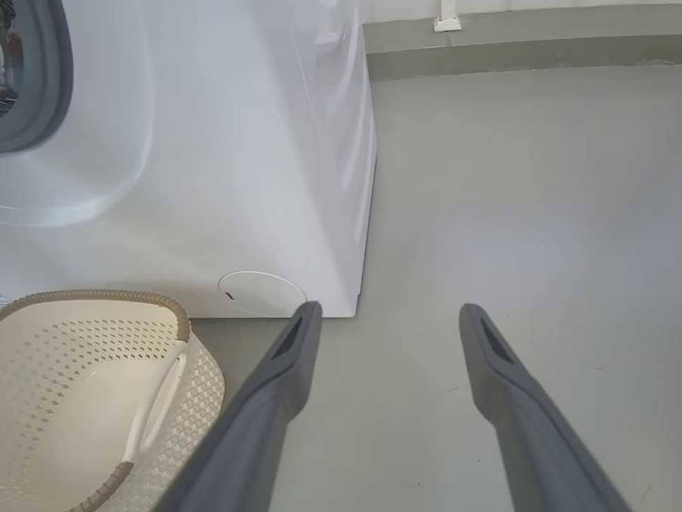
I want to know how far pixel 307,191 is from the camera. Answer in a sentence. That's 30 centimetres.
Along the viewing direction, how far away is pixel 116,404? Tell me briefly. Roughly 49 centimetres from the viewpoint.
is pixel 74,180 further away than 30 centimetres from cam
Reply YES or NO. YES
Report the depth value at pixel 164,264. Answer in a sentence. Its depth is about 42 centimetres.
